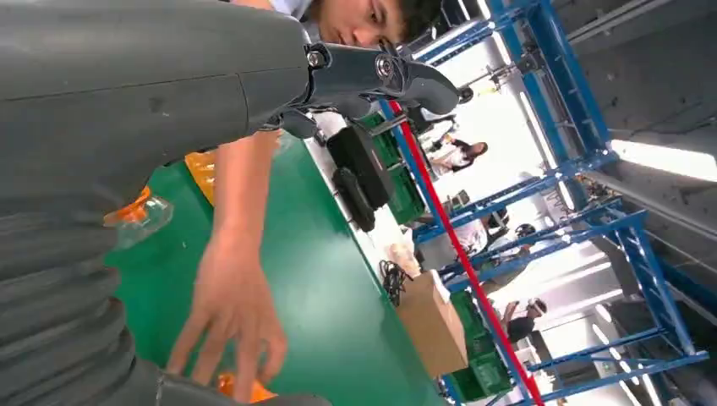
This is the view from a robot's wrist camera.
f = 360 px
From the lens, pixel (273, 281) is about 0.552 m away.
